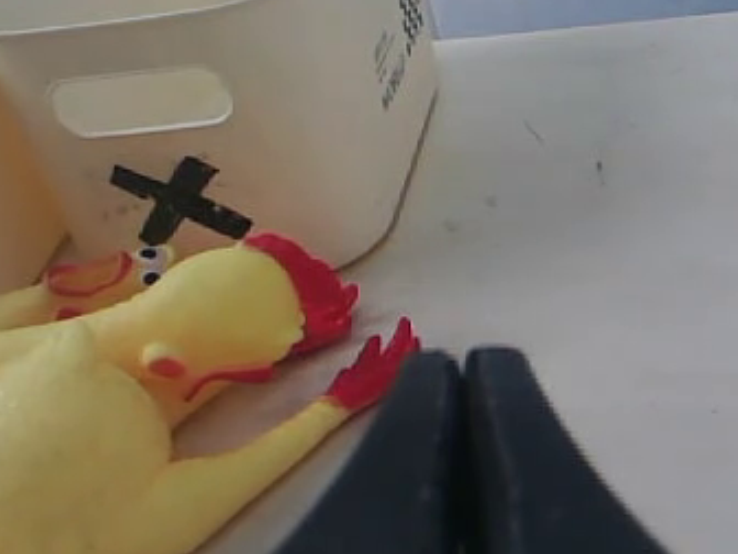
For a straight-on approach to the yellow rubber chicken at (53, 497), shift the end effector 0.125 m to the left and 0.152 m down.
